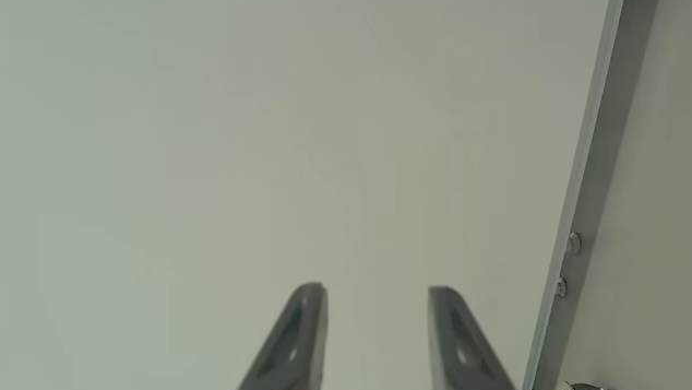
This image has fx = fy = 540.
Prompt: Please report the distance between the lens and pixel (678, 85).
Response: 26.2 inches

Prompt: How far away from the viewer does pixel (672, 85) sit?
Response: 26.5 inches

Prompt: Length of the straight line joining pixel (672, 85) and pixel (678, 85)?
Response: 0.3 inches

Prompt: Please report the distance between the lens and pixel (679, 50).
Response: 26.2 inches

